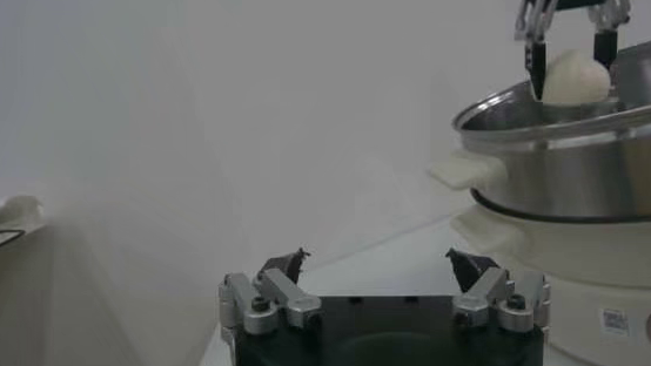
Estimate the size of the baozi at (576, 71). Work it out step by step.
True span: about 5.4 cm
Edge pixels: (576, 49), (576, 104)
Apparent span = 104 - 49 = 55 px
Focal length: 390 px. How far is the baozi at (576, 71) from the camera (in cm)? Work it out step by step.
Distance from the camera = focal length * true span / apparent span = 390 * 5.4 / 55 = 38.3 cm
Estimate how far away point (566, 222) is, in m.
0.281
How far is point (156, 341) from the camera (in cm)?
72.9
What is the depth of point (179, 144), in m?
0.645
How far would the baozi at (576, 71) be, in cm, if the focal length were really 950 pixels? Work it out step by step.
Distance from the camera = focal length * true span / apparent span = 950 * 5.4 / 55 = 93.3 cm
